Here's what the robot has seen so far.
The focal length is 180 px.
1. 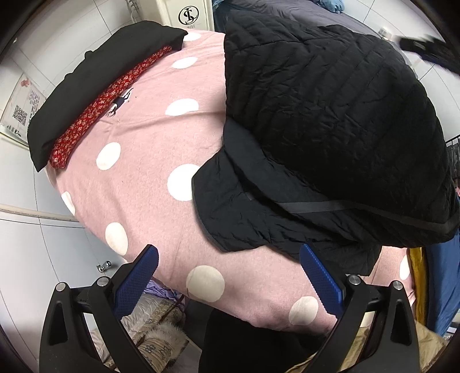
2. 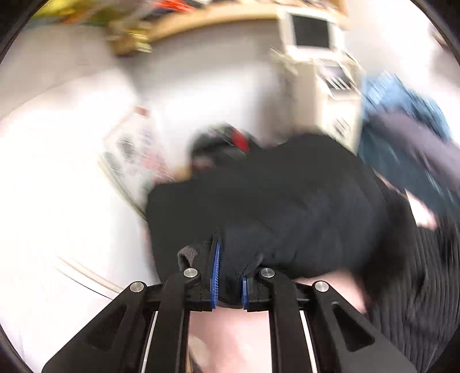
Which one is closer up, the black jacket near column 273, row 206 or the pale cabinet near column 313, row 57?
The black jacket

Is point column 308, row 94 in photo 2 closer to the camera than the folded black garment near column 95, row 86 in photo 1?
No

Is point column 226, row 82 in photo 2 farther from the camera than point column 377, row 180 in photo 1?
Yes

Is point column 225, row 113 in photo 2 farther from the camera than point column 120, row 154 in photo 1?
Yes

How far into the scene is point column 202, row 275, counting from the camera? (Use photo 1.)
29.5 cm

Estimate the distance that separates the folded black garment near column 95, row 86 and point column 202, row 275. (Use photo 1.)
50.8 cm

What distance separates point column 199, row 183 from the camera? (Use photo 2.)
38.3 cm

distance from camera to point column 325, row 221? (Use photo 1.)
24.0 cm

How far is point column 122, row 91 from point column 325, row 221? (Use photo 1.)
58.0 cm

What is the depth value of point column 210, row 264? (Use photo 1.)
30.1 cm

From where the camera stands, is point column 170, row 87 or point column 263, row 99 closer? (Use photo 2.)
Point column 170, row 87

